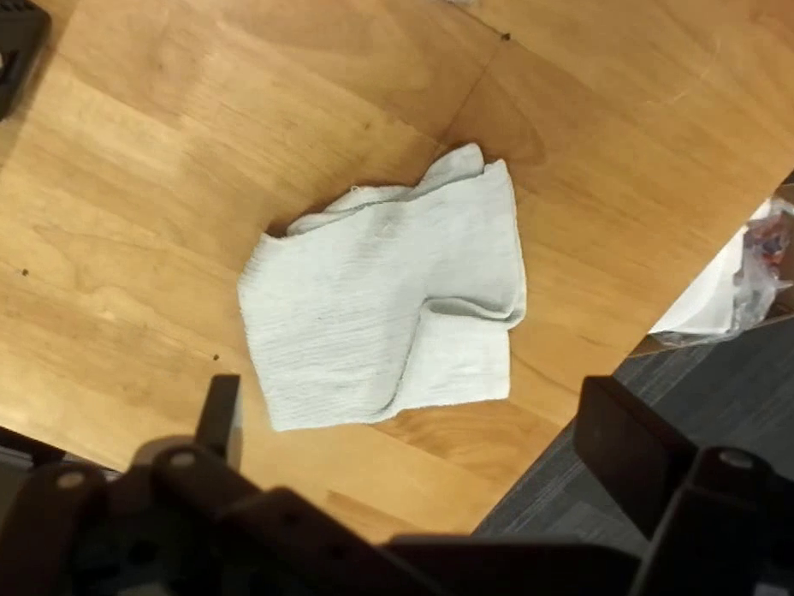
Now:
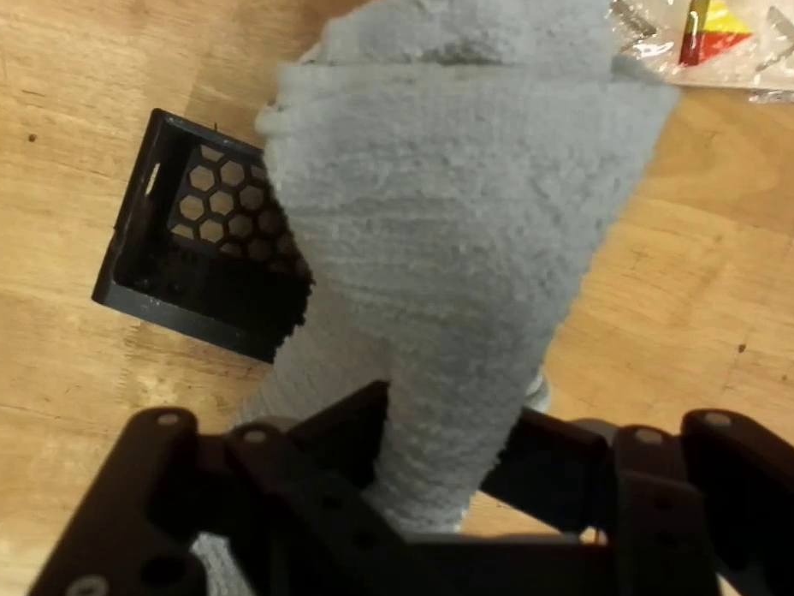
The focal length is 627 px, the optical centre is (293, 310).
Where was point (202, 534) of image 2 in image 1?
on the gripper
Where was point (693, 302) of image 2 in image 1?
[338, 181]
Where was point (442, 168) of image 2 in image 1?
out of view
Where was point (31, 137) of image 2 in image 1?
out of view
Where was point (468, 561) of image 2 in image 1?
on the gripper
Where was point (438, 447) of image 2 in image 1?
out of view
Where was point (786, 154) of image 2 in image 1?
[441, 56]
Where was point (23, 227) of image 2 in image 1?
out of view
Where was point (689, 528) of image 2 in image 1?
on the gripper
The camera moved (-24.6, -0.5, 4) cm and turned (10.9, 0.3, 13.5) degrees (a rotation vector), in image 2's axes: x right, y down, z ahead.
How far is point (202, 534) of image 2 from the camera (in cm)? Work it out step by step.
Same point in image 1: it moves with the camera, so can't triangulate
Depth by eye ~ 11.8 cm
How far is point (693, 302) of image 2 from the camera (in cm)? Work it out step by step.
Same point in image 1: (338, 181)
Lens distortion: small
Corrected for the turn = (338, 181) rotated by (-10.9, -0.3, -13.5) degrees = (317, 295)
Disparity in x = 317 - 693 = -376 px
Pixels from centre = 317 - 293 = 24 px
Depth = (focal length * move right - pixels from centre * move ahead) / disparity = (627 * (-24.6) - 24 * 4) / (-376) = (-15424.2 - 96) / (-376) = -15520.2 / (-376) = 41.3 cm
